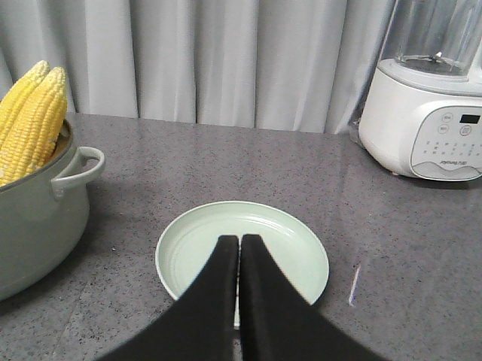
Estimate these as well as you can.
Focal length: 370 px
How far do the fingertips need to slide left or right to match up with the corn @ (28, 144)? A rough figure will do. 22 cm left
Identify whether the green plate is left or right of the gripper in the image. Left
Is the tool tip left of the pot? No
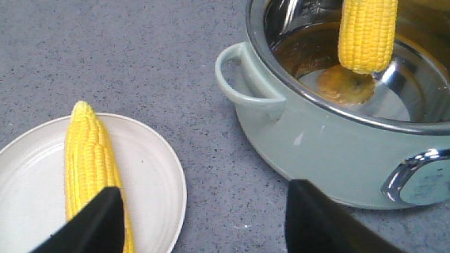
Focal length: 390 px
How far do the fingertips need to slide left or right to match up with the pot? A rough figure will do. 13 cm right
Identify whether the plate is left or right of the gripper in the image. Left
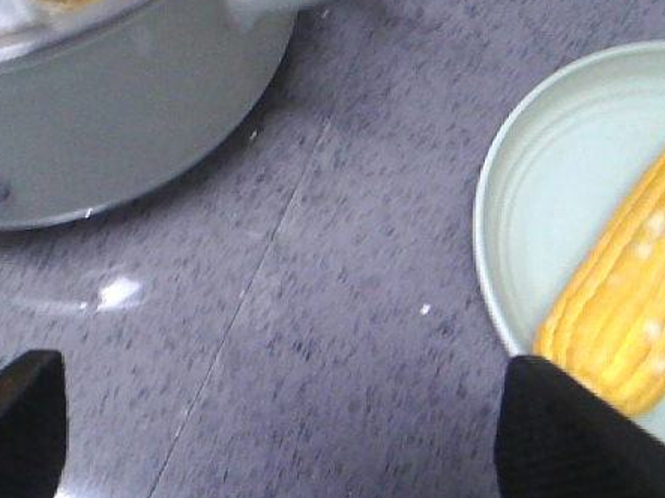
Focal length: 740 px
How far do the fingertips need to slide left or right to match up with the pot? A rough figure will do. 8 cm left
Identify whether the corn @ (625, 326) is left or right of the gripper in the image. Right
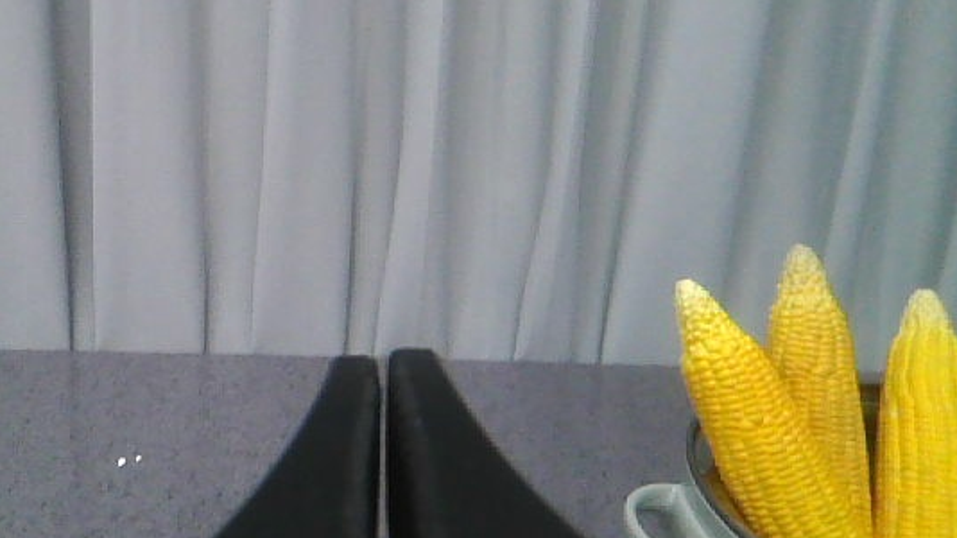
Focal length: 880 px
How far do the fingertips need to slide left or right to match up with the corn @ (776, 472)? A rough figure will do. 18 cm right
